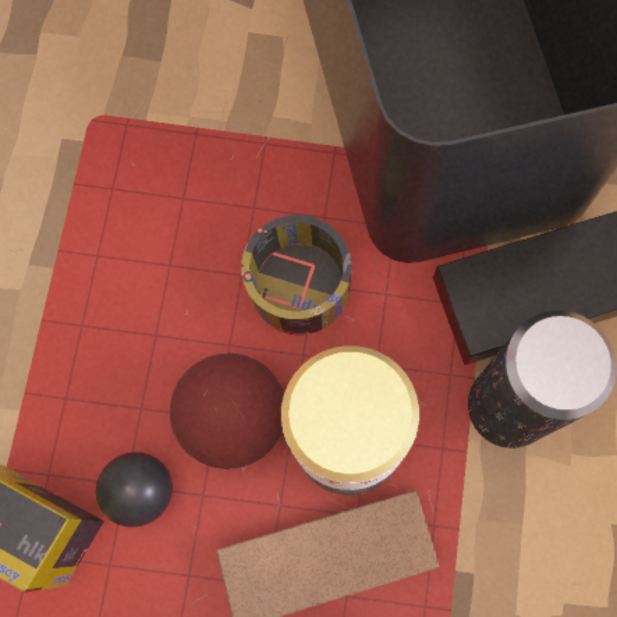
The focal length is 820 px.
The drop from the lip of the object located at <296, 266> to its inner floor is 0.037 m.
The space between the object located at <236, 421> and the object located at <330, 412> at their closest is 0.005 m.
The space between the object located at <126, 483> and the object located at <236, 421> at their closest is 0.016 m.
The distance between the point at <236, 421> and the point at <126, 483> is 0.073 m.
